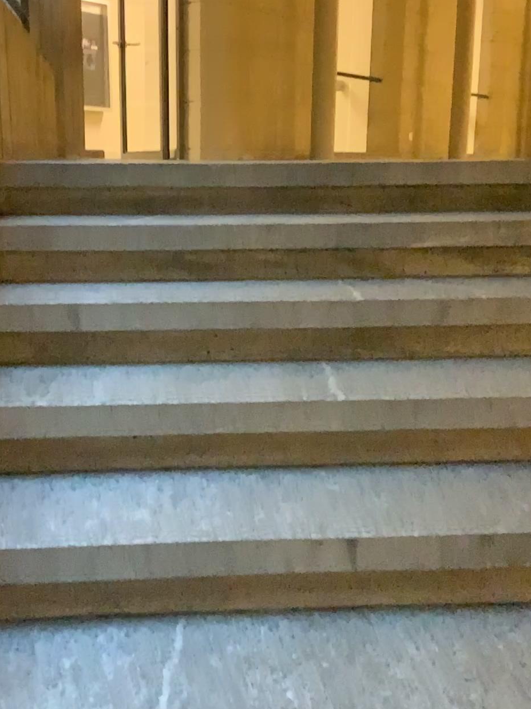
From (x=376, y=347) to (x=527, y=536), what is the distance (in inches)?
26.7

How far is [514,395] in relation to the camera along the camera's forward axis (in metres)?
1.95

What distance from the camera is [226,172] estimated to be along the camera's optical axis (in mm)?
2713

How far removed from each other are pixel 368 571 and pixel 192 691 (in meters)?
0.39

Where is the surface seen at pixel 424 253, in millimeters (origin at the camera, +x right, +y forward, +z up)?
(430, 2518, 275)

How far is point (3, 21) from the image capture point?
2.91m

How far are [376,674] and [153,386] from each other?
2.62ft

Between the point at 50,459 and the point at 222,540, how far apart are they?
44 centimetres

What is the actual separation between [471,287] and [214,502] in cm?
102

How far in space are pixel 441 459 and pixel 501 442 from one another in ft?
0.43

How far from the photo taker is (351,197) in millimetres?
2738

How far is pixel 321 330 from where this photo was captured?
7.21 feet

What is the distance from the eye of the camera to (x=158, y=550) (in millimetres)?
1527

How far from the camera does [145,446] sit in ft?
5.96

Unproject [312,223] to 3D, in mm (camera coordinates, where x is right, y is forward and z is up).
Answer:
(135, 2656, 379)

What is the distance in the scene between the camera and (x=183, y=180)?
267cm

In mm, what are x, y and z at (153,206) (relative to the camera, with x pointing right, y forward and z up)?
(-325, 2648, 432)

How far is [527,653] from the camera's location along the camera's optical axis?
4.95ft
